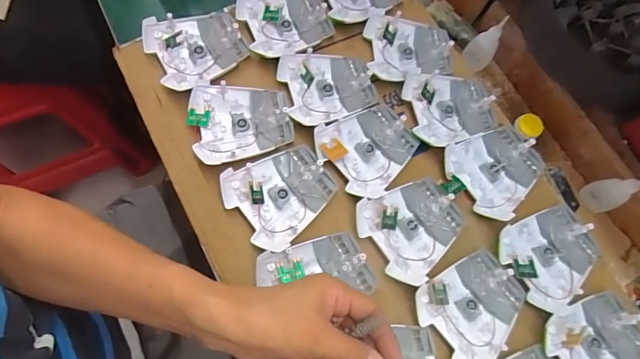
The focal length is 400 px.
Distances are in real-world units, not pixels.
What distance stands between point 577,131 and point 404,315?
0.994 feet

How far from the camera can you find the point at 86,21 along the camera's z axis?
818 millimetres

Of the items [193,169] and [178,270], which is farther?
[193,169]

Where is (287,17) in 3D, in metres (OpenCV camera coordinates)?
(-0.040, -0.202, 0.497)

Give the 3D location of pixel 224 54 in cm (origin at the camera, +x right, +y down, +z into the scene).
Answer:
(-11.4, -14.9, 47.4)

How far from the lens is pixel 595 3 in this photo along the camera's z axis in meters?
0.481

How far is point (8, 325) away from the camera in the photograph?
297 mm

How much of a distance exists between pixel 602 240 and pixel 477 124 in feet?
0.646

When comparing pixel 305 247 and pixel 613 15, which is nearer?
pixel 305 247

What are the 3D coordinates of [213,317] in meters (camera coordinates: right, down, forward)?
(-0.079, 0.102, 0.292)

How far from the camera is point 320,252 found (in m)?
0.417

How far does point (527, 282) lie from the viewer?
42.4cm

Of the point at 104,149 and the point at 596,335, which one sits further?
the point at 104,149

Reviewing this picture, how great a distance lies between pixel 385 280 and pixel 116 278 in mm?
254

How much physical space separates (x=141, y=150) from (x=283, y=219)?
738mm

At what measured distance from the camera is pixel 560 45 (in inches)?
18.46

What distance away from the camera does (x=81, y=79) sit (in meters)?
0.874

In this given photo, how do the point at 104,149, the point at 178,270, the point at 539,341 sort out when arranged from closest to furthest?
the point at 178,270
the point at 539,341
the point at 104,149

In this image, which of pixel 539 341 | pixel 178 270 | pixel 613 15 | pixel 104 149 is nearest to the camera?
pixel 178 270

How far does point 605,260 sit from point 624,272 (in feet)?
0.095

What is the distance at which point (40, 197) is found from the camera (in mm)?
347

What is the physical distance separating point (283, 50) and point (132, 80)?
181 millimetres

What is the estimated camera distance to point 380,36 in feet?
1.657
